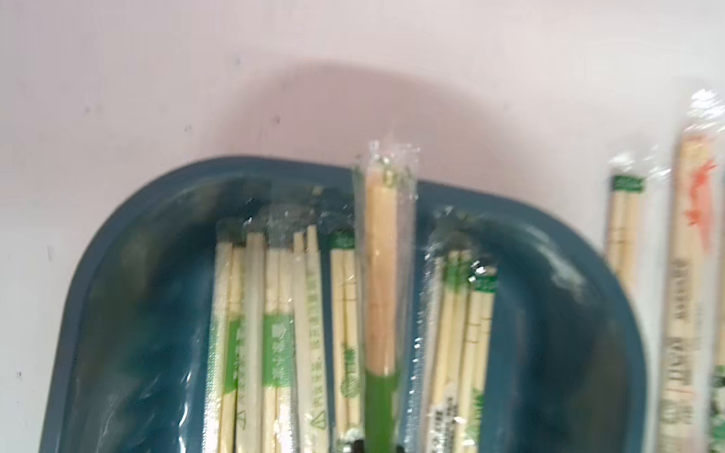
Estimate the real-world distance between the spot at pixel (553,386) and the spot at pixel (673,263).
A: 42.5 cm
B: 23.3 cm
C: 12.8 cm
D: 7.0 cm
D: 7.0 cm
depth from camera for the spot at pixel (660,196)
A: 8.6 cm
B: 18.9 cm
B: 18.9 cm
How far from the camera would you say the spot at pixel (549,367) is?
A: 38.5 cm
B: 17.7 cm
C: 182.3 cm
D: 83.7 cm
B: 17.7 cm
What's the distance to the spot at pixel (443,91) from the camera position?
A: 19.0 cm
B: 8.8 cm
A: 19.0 cm
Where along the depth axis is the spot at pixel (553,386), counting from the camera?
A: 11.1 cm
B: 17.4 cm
B: 17.4 cm
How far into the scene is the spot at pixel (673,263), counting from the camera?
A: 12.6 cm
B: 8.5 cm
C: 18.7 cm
C: 18.7 cm
